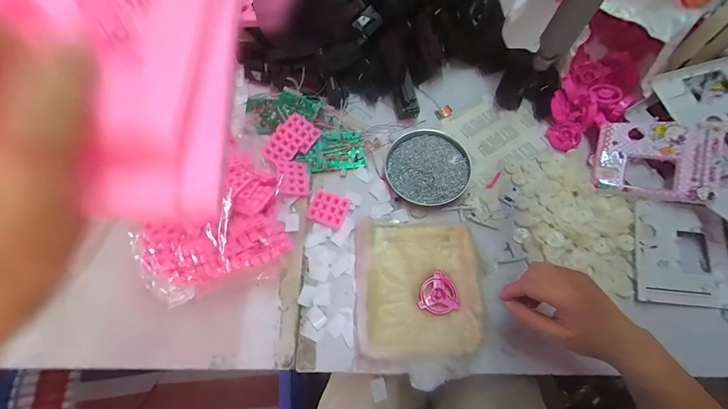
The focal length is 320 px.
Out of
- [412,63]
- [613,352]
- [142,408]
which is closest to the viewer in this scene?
[613,352]

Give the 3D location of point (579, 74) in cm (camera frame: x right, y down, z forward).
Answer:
(38.6, -23.3, 58.0)

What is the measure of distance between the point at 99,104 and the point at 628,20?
66.5cm

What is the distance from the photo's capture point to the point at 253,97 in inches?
23.34

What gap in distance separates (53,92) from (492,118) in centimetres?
59.0

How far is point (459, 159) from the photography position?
52.9 cm

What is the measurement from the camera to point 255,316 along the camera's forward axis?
0.45 m

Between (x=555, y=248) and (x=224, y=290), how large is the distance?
1.553 ft

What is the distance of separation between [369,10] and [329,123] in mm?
218

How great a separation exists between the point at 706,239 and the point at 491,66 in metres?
0.41

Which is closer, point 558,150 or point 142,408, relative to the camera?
point 558,150

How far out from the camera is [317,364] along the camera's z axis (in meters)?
0.44

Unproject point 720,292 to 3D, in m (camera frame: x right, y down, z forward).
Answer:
(0.478, 0.118, 0.435)

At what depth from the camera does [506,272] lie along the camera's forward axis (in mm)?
464

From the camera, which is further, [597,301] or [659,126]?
[659,126]

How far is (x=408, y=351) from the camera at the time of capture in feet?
1.34

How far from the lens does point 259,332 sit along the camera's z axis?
441mm

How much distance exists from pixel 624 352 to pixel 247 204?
0.47m

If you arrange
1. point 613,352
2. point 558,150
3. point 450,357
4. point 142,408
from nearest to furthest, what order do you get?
point 613,352 → point 450,357 → point 558,150 → point 142,408

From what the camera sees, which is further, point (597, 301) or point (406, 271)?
point (406, 271)

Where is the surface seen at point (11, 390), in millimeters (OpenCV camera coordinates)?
(-939, 494, 863)

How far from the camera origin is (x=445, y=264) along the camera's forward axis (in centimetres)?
45.7

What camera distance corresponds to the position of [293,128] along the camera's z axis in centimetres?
54.6
